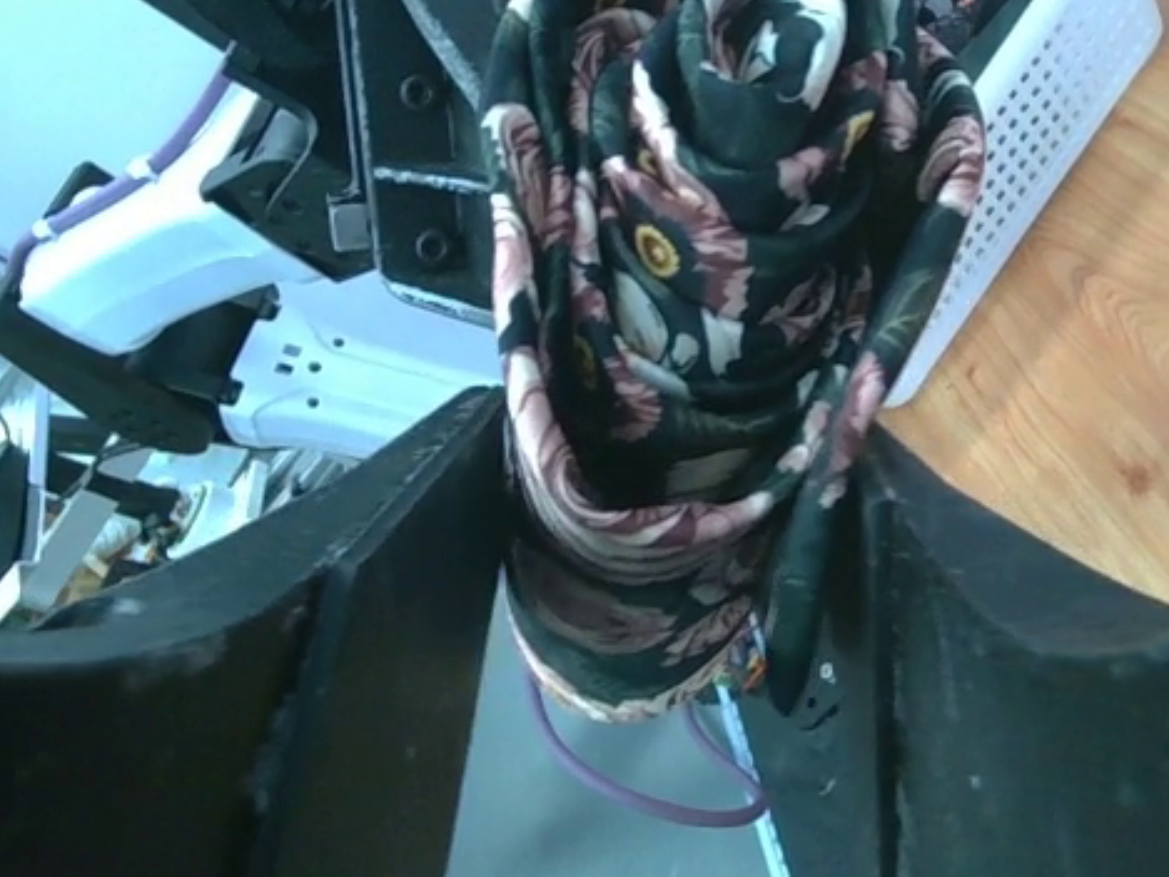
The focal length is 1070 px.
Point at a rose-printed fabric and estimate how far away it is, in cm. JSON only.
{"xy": [731, 108], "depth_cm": 11.1}
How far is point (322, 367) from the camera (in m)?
0.53
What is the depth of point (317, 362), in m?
0.53
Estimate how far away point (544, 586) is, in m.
0.13
